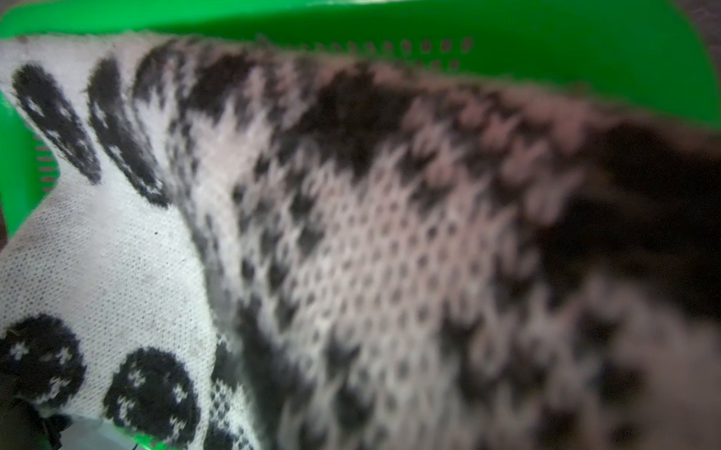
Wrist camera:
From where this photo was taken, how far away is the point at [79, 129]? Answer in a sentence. Its depth is about 9.7 cm.
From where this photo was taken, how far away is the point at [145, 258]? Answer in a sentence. Its depth is about 11.1 cm.
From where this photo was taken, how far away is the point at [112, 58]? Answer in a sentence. Its depth is about 7.1 cm.
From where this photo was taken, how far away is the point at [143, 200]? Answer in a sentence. Its depth is about 10.5 cm.
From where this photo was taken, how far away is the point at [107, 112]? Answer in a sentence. Its depth is about 7.2 cm.
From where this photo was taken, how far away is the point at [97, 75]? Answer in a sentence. Its depth is about 7.3 cm.
